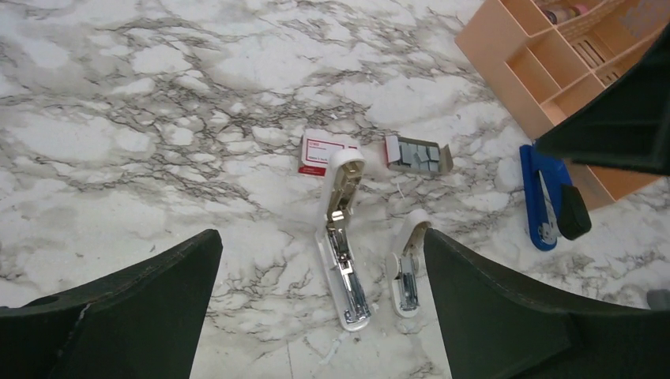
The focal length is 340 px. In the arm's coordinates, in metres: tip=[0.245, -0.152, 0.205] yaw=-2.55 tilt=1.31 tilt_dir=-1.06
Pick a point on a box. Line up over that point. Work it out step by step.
Box: at (415, 155)
Going straight down, the gripper lands at: (268, 295)
Error right in the picture ≈ 0.163 m
Error up in the picture ≈ 0.170 m
Picture right, in the arm's axes = (cos(yaw), sin(yaw)) = (cos(-2.55), sin(-2.55)) = (-0.830, -0.558)
Picture up, in the arm's axes = (-sin(yaw), cos(yaw)) = (0.558, -0.830)
Move = error right · picture right + error up · picture up = 0.163 · (-0.830, -0.558) + 0.170 · (0.558, -0.830) = (-0.040, -0.232) m
Goal = tip + move = (0.245, -0.152) + (-0.040, -0.232) = (0.205, -0.384) m
Distance to move = √((-0.040)² + (-0.232)²) = 0.235 m
Lined up before the move (within 0.02 m)? 0.235 ≥ 0.02, so no
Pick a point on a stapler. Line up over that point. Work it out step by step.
Stapler: at (547, 181)
Going straight down, the gripper lands at: (268, 295)
Error right in the picture ≈ 0.339 m
Error up in the picture ≈ 0.148 m
Picture right, in the arm's axes = (cos(yaw), sin(yaw)) = (cos(-2.55), sin(-2.55)) = (-0.830, -0.558)
Picture up, in the arm's axes = (-sin(yaw), cos(yaw)) = (0.558, -0.830)
Move = error right · picture right + error up · picture up = 0.339 · (-0.830, -0.558) + 0.148 · (0.558, -0.830) = (-0.199, -0.312) m
Goal = tip + move = (0.245, -0.152) + (-0.199, -0.312) = (0.046, -0.464) m
Distance to move = √((-0.199)² + (-0.312)²) = 0.370 m
Lined up before the move (within 0.02 m)? 0.370 ≥ 0.02, so no
